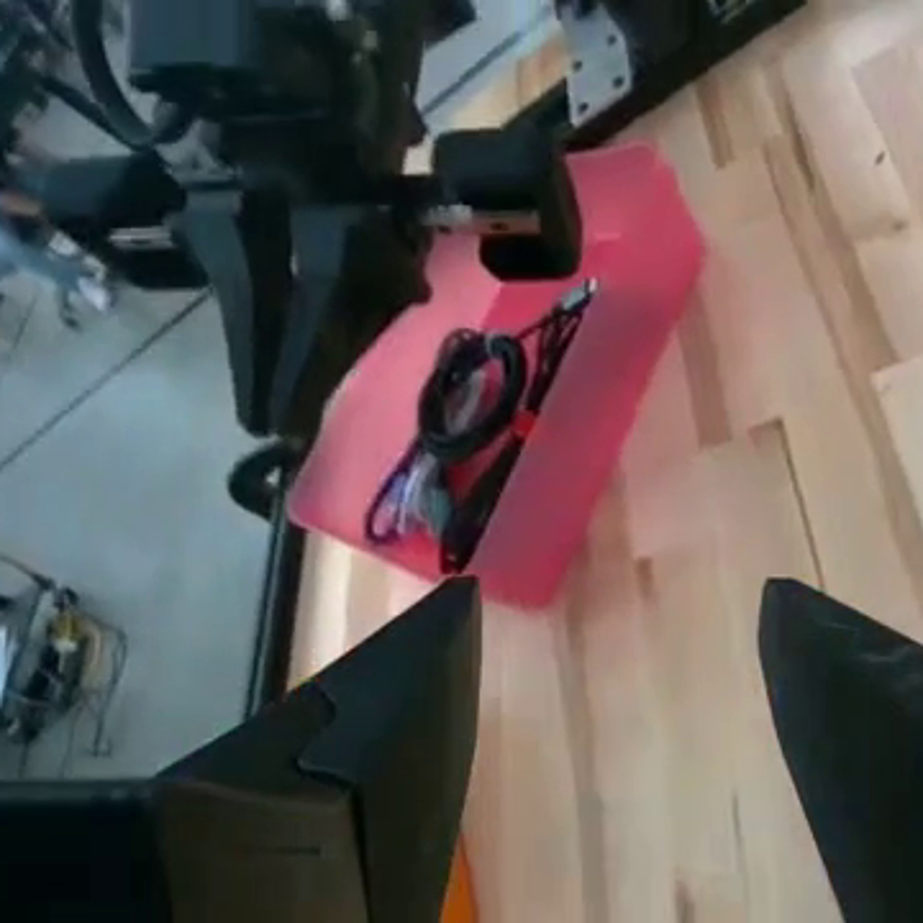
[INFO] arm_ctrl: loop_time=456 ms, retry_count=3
Input: How far forward, along the gripper's axis, is the pink bin @ 593,437 from the tips of the jaws?
Output: 32.4cm
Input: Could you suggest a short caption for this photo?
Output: Robot grippers over a workbench
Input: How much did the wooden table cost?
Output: The photo can't tell me what the table cost.
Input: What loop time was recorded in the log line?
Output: 456 ms
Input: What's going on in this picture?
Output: Dark robot grippers hover around a pink bin holding coiled cables on a light wooden surface, with a grey floor visible to the left.
